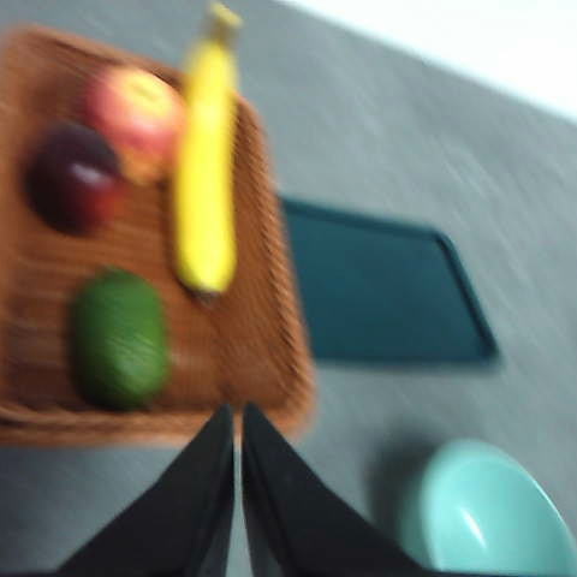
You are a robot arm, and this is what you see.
Looking at the picture, would you say the bowl at <476, 516> is left or right of the avocado? Answer: right
Does the dark red fruit at <76, 185> fall outside a 0.18 m radius around the gripper's fingertips? Reply YES or NO. Answer: YES.
Looking at the frame, which way is the bowl at <476, 516> from the dark red fruit at <76, 185>, up or down? Answer: down
Moving the bowl at <476, 516> toward the avocado: up or down, as seen in the picture? Answer: up
